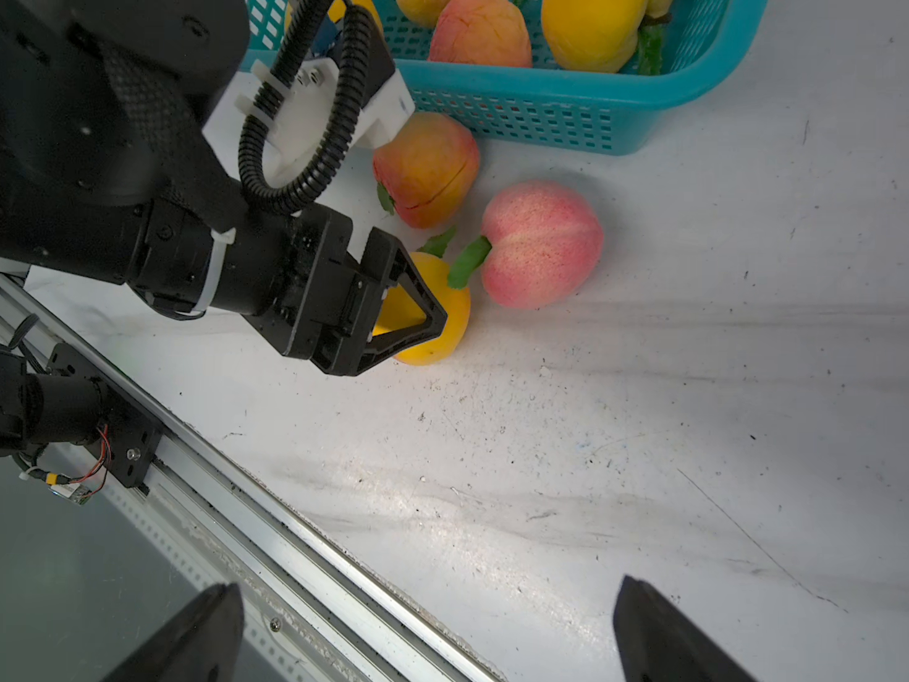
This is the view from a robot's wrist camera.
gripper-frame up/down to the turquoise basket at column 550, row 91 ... Up 111 mm
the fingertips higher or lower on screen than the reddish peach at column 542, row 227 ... Lower
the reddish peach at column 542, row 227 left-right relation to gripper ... Right
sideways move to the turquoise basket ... Right 57 mm
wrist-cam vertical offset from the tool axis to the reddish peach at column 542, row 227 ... Up 51 mm
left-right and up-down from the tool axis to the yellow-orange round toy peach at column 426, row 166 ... Left 2 mm, up 78 mm
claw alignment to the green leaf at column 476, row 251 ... Right 28 mm, up 36 mm
